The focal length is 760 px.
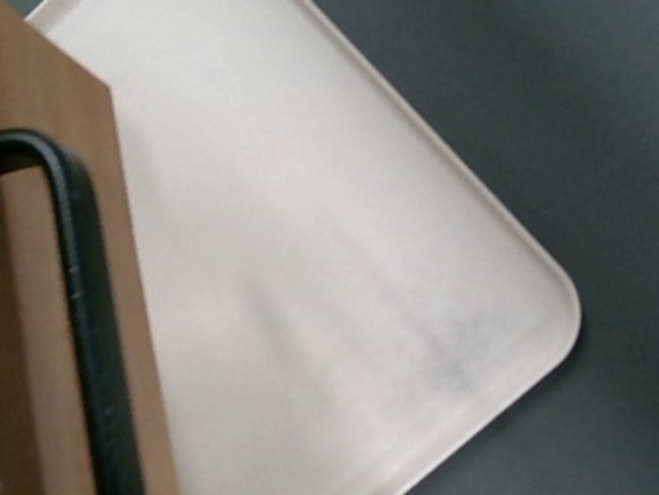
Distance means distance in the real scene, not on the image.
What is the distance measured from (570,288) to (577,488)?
10.4cm

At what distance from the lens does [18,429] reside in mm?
173

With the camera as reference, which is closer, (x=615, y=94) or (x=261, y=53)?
(x=615, y=94)

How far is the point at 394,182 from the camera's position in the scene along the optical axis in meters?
0.432

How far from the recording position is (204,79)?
47.0cm

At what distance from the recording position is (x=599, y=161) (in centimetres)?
40.7

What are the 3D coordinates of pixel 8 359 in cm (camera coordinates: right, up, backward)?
(-7.6, -2.6, -17.8)

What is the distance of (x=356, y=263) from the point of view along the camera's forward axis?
431mm

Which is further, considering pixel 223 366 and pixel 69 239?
pixel 223 366

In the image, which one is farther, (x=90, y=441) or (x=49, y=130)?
(x=49, y=130)

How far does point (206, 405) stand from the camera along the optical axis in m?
0.439

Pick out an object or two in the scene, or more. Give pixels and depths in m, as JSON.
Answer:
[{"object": "thin black handle", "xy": [100, 398], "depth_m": 0.165}]

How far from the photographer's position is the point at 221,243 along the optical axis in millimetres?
452

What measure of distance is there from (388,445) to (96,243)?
27.2 cm

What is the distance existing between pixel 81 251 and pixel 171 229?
289mm

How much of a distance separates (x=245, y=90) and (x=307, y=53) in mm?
44

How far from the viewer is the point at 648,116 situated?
404mm

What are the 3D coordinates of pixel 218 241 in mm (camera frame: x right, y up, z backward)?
(-67, 3, -453)
